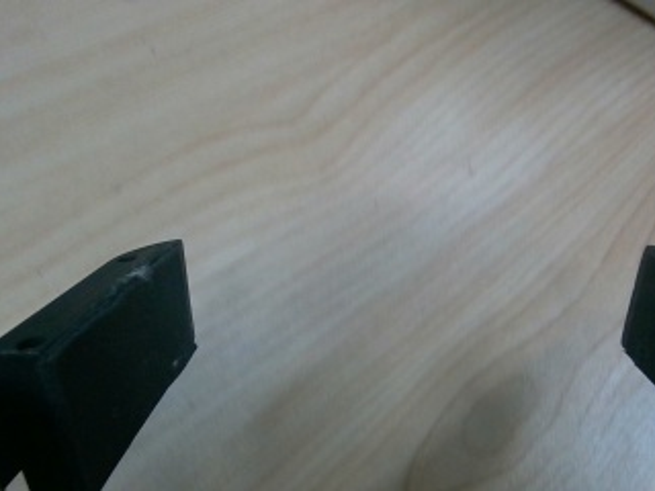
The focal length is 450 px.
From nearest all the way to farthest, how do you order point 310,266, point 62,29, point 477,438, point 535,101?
point 477,438 < point 310,266 < point 535,101 < point 62,29

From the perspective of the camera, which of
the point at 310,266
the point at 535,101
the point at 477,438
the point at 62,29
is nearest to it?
the point at 477,438

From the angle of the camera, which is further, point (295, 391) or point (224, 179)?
point (224, 179)

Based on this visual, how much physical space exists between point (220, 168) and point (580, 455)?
14.0 cm

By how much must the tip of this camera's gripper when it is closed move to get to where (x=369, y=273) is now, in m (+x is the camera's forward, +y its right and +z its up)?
(0.024, -0.007, -0.001)

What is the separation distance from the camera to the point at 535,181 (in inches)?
5.74

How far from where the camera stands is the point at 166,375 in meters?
0.080

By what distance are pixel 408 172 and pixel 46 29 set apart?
6.84 inches

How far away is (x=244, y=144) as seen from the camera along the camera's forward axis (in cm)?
16.4

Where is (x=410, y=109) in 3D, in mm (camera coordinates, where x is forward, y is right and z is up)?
(165, 31, 51)

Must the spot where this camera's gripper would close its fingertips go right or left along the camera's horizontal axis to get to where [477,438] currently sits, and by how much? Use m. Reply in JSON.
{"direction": "right", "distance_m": 0.020}

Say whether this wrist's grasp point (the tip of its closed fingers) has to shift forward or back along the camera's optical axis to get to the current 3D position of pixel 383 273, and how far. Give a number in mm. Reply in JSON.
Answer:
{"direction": "forward", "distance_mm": 24}

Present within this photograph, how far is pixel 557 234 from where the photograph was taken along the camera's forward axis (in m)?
0.136

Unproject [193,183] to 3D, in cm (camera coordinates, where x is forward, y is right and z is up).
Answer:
(15.9, -4.6, 2.2)

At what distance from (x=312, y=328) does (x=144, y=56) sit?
0.139 meters

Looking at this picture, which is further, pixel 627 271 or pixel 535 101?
pixel 535 101

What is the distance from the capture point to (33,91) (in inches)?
7.37

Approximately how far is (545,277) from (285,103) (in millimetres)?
112

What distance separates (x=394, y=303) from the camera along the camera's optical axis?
0.430 ft

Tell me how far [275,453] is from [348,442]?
0.063ft

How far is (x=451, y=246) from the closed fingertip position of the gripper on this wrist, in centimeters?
3.3

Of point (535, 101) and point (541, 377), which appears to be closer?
point (541, 377)

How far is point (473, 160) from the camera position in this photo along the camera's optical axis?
0.152 metres

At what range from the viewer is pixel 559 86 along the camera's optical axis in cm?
16.4

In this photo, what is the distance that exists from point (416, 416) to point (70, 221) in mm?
128

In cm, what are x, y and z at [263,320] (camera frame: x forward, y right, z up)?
(13.3, -1.9, -2.2)

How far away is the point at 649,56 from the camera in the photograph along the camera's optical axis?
16.7 centimetres
